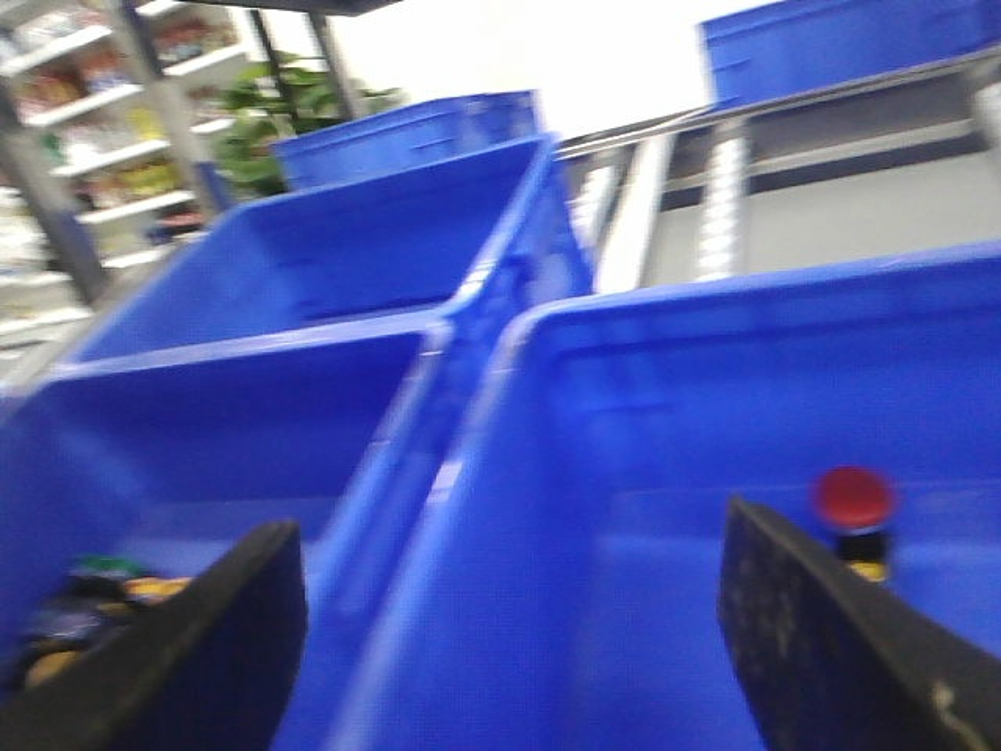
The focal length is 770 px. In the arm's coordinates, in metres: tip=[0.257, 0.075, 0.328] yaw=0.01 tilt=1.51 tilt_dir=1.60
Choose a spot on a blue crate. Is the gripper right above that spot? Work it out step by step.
Blue crate: pixel (548, 621)
Going straight down, the gripper lands: below the picture
Offset right in the picture ≈ -0.043 m
Offset up in the picture ≈ 0.241 m
Picture right, in the arm's axes = (cos(yaw), sin(yaw)) = (cos(0.01), sin(0.01)) = (1.000, 0.010)
Picture up, in the arm's axes = (-sin(yaw), cos(yaw)) = (-0.010, 1.000)
Move = offset right × picture right + offset up × picture up = -0.043 × (1.000, 0.010) + 0.241 × (-0.010, 1.000) = (-0.045, 0.241) m
Goal = tip + move = (0.257, 0.075) + (-0.045, 0.241) = (0.212, 0.316) m
Length of the move = √((-0.045)² + 0.241²) = 0.245 m
Lined up (within 0.02 m)? 0.245 ≥ 0.02, so no
